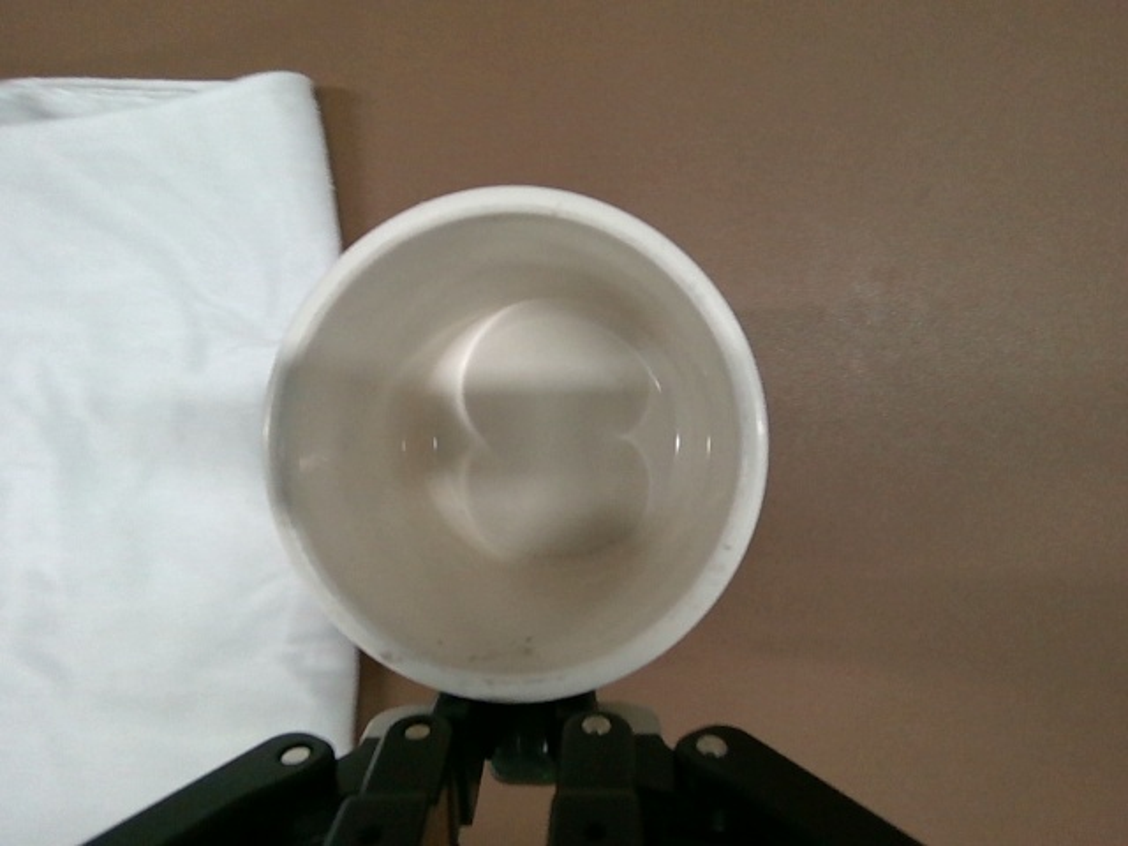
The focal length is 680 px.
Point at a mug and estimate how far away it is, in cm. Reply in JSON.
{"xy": [510, 441], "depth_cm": 19.8}
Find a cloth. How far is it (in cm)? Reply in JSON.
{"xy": [143, 404], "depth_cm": 26.5}
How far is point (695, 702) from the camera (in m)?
0.250
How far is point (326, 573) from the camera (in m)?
0.130
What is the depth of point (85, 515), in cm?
27.0
